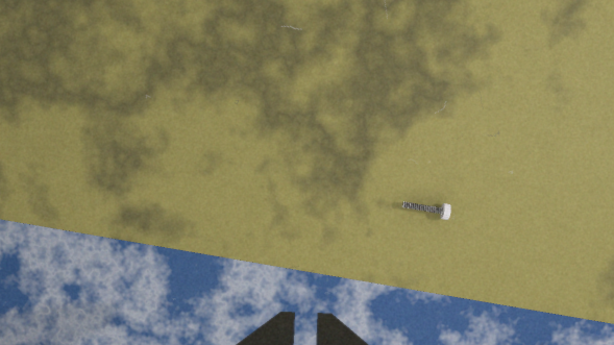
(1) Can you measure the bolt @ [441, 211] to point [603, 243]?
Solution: 77 mm
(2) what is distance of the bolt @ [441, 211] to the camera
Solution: 207 mm
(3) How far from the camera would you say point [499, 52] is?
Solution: 205 mm
